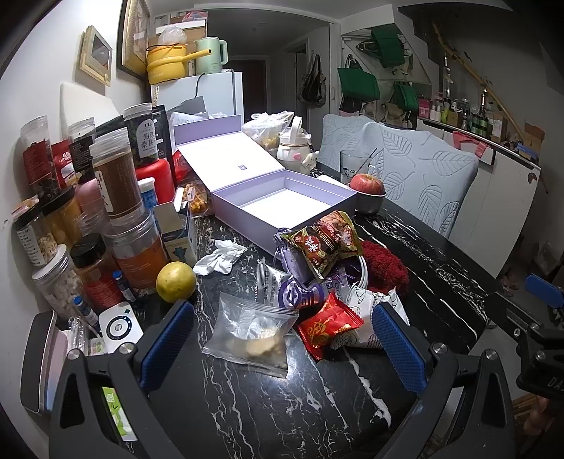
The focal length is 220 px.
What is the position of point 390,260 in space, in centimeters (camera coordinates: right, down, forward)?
(14.0, 2.8, 25.3)

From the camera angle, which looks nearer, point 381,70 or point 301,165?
point 301,165

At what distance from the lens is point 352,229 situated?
0.271 meters

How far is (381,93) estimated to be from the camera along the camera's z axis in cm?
187.8

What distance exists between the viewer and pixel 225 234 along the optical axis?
0.412 metres

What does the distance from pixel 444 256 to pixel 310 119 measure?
8.529ft

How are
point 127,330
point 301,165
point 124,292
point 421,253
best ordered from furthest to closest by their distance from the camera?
point 301,165 → point 421,253 → point 124,292 → point 127,330

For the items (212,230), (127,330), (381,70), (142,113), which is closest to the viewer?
(127,330)

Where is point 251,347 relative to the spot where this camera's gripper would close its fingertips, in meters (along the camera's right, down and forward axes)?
(-0.031, 0.076, 0.071)

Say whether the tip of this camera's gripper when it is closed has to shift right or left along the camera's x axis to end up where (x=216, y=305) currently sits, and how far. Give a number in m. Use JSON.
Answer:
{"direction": "left", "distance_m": 0.086}

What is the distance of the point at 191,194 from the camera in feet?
1.536

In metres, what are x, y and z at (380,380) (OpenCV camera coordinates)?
(0.105, 0.150, 0.176)

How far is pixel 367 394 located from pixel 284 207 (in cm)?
40.6

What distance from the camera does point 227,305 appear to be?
8.89 inches

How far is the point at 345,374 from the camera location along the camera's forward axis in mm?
189

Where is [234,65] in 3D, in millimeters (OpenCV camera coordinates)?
(-826, -3048, 2841)

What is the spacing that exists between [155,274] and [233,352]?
164mm

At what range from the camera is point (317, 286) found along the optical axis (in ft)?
0.794

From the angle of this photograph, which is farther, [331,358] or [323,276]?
[323,276]

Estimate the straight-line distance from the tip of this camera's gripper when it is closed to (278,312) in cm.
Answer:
11.1

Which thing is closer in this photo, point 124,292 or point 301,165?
point 124,292

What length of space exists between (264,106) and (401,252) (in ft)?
13.073

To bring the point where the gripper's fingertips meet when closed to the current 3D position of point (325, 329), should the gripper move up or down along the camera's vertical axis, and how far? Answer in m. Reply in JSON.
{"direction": "down", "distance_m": 0.055}

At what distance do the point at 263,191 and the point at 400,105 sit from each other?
2.459 m

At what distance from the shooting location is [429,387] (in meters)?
0.043

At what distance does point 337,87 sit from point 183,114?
5.915ft

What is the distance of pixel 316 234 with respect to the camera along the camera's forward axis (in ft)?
0.863
